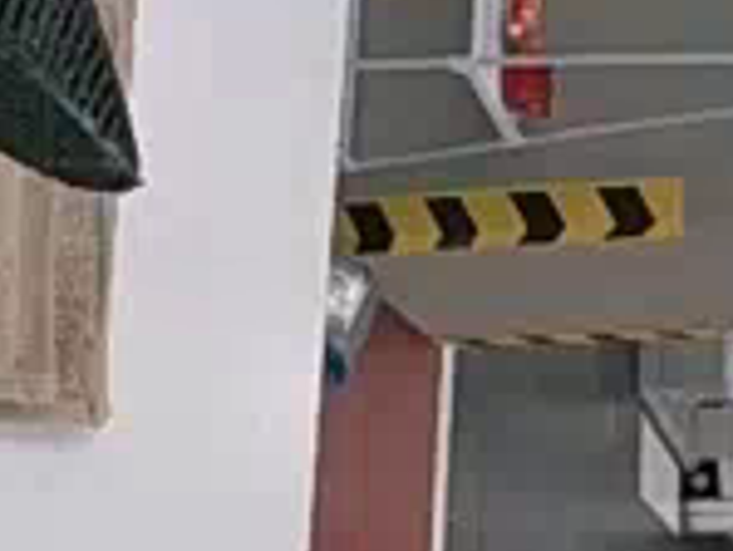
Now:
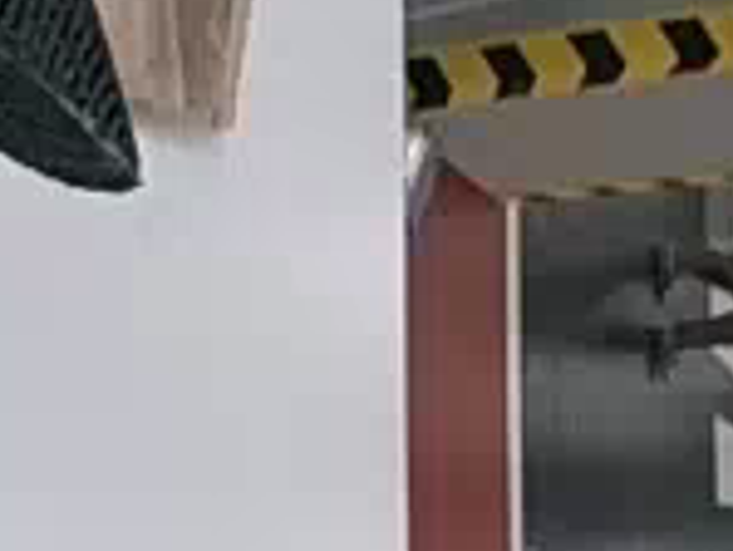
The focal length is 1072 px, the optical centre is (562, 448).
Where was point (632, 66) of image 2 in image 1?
[571, 227]
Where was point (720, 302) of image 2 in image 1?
[650, 449]
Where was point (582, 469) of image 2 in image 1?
out of view
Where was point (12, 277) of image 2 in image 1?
out of view
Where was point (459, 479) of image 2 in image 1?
out of view
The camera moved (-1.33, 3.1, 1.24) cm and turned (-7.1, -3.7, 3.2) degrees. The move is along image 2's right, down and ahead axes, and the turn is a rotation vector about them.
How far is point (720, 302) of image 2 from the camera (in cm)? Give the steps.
Match in image 1: (650, 449)
Lens distortion: small
Corrected for the turn = (650, 449) rotated by (7.1, 3.7, -3.2) degrees = (717, 308)
Disparity in y = 308 - 302 = 6 px, too small to triangulate
Depth: about 663.7 cm
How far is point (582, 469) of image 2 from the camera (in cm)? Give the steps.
Match in image 1: out of view, so can't triangulate
Depth: about 382.5 cm
